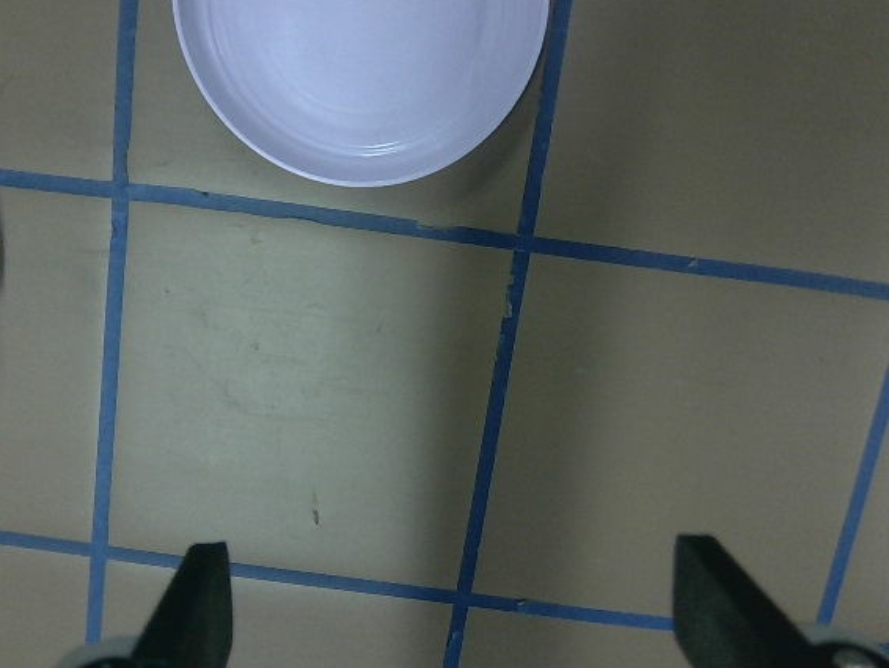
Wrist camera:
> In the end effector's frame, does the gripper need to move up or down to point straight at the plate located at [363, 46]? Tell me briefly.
Go up.
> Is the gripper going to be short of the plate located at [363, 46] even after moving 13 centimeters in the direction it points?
Yep.
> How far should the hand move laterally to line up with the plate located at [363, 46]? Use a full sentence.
To be in line with the plate located at [363, 46], the fingertips should slide 0.030 meters to the left.
